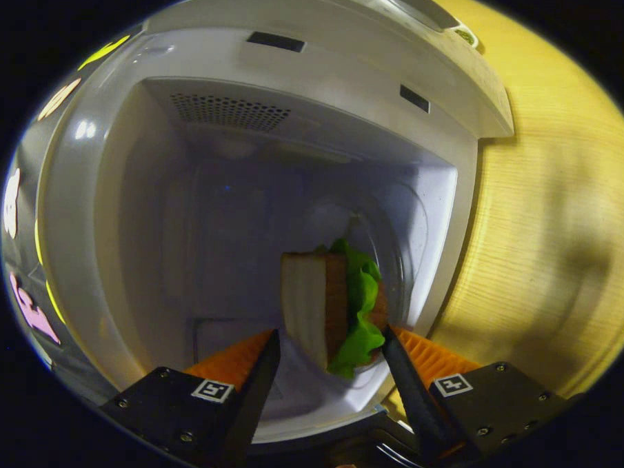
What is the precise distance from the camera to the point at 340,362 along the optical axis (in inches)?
4.56

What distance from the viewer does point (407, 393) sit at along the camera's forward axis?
75mm

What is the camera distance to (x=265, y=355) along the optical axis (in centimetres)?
10.8

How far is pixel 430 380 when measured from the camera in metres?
0.070

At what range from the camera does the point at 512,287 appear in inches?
4.60

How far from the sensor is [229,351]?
108 mm

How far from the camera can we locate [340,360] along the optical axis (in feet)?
0.380

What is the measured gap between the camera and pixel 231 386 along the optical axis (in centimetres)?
6.8

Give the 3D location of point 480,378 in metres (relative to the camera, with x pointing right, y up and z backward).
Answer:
(0.070, -0.070, -0.053)

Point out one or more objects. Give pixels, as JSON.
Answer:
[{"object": "sandwich", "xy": [331, 304]}, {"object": "open microwave oven", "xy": [325, 111]}]

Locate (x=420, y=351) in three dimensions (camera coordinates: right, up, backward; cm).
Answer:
(6.1, -7.6, -9.7)
